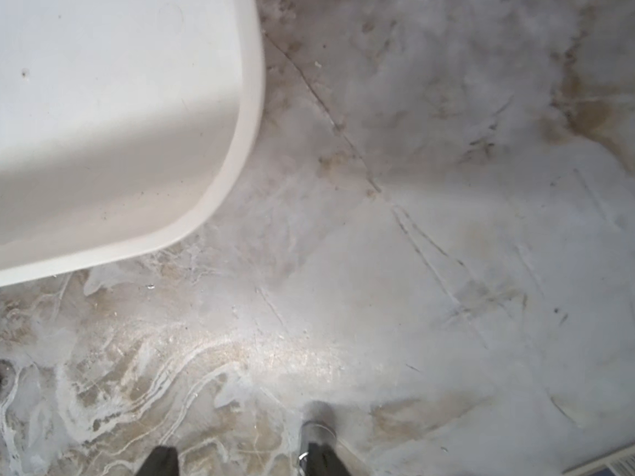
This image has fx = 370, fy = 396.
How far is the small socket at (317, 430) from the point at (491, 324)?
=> About 9.7 centimeters, straight-line.
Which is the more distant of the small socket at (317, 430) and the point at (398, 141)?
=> Looks like the small socket at (317, 430).
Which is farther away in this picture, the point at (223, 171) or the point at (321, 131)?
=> The point at (321, 131) is deeper.
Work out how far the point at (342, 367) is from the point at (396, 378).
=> 2.6 centimeters
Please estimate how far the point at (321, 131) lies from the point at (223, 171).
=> I'd say 7.3 centimeters.
